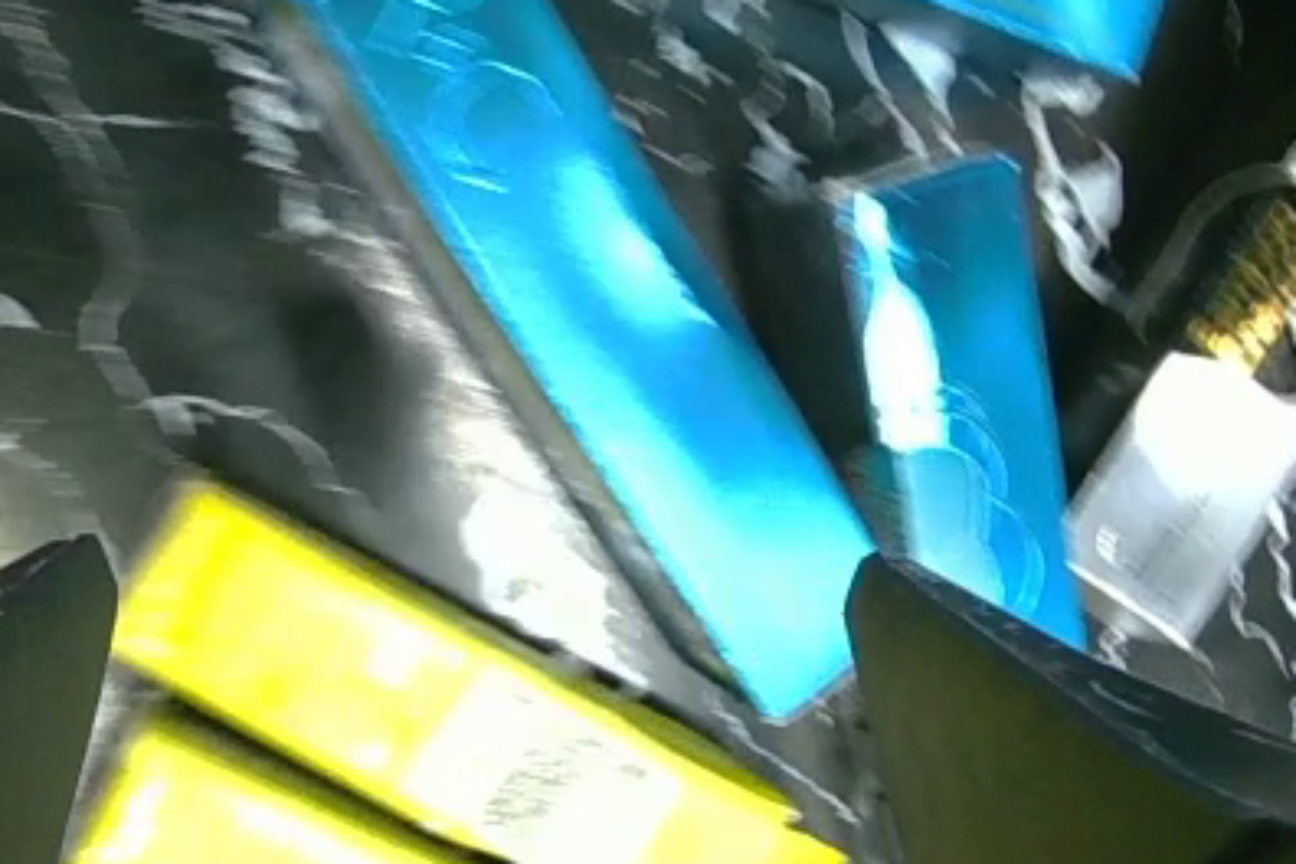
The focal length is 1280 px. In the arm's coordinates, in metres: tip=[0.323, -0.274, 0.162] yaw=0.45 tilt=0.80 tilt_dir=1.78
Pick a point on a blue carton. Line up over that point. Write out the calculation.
Blue carton: at (450, 76)
Going straight down, the gripper lands at: (342, 437)
Error right in the image ≈ 0.014 m
Error up in the image ≈ 0.073 m
Image right, in the arm's axes = (cos(yaw), sin(yaw)) = (cos(0.45), sin(0.45)) = (0.900, 0.435)
Image up, in the arm's axes = (-sin(yaw), cos(yaw)) = (-0.435, 0.900)
Move = error right * image right + error up * image up = 0.014 * (0.900, 0.435) + 0.073 * (-0.435, 0.900) = (-0.019, 0.072) m
Goal = tip + move = (0.323, -0.274) + (-0.019, 0.072) = (0.304, -0.202) m
Distance to move = sqrt((-0.019)^2 + 0.072^2) = 0.074 m
Lined up to begin with (within 0.02 m)? 0.074 >= 0.02, so no
